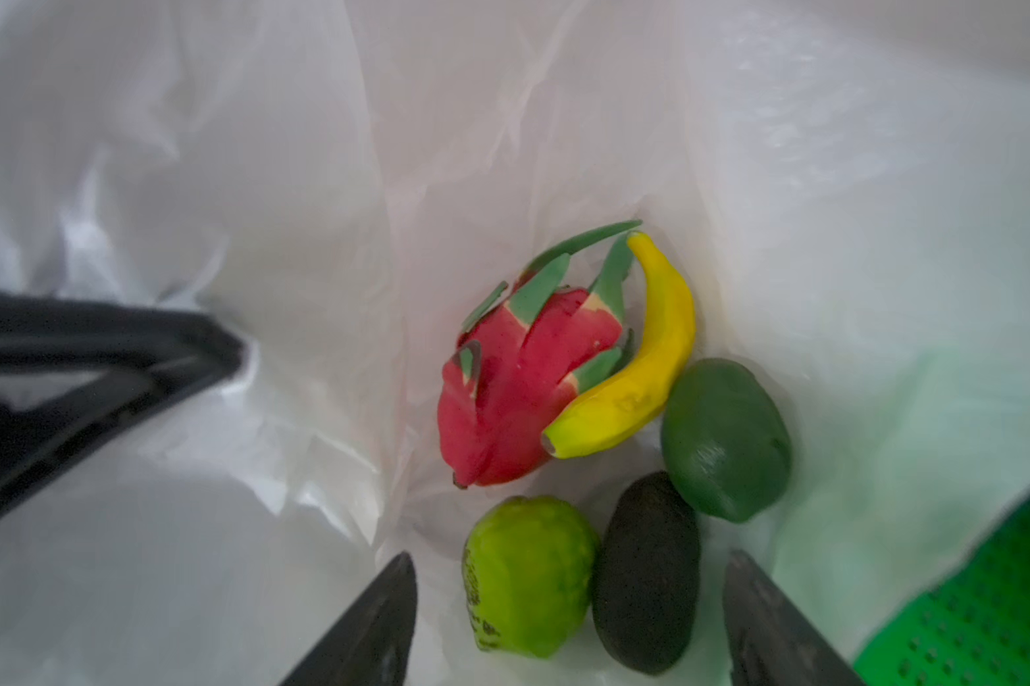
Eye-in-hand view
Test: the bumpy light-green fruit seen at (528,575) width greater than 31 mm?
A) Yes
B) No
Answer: A)
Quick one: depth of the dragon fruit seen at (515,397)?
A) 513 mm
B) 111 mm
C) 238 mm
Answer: C)
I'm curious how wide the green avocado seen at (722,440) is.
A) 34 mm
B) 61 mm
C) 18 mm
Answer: B)
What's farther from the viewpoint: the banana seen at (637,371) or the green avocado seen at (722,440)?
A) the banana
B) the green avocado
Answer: A)
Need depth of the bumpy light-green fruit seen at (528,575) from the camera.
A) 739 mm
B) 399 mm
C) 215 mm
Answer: C)
